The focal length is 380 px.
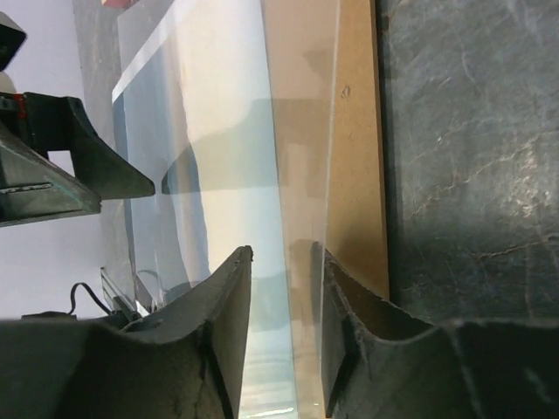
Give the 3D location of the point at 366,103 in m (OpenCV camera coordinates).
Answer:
(0.030, -0.037, 0.130)

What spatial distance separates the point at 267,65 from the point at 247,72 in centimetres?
2.0

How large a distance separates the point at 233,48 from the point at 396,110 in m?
0.117

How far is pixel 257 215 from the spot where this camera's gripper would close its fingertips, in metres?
0.058

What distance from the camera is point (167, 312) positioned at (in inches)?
3.24

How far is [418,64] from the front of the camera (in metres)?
0.114

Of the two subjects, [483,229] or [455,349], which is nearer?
[455,349]

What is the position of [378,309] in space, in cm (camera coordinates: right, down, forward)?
(2.2, 2.2, 8.4)

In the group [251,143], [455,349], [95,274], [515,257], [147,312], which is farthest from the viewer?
[95,274]

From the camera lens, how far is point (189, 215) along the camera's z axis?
29.5 centimetres

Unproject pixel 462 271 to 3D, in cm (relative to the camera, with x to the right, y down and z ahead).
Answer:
(5.4, 1.8, 11.0)

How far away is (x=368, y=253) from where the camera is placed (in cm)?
13.6

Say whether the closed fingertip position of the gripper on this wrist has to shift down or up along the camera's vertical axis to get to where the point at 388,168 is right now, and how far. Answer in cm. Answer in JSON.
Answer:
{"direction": "up", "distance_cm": 3.1}

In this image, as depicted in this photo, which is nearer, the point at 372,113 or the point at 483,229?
the point at 483,229

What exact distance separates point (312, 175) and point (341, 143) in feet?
0.073

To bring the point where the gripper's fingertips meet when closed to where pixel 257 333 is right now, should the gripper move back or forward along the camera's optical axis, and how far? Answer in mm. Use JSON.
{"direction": "forward", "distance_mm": 71}

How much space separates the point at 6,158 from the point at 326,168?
0.759 ft

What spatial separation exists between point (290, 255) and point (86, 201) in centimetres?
16.1

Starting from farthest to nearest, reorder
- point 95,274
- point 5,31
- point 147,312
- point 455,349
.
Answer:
1. point 95,274
2. point 147,312
3. point 5,31
4. point 455,349

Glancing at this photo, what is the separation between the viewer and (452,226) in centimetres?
11.1

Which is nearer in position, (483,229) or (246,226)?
(483,229)

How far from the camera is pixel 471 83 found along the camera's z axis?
101 millimetres

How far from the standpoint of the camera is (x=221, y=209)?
244 mm

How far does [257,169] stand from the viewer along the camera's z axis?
0.651 feet

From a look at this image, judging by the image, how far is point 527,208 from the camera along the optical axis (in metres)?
0.093

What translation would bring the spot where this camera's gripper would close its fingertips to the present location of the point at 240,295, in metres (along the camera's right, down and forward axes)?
(-0.013, 0.010, -0.029)

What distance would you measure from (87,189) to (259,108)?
0.147 m
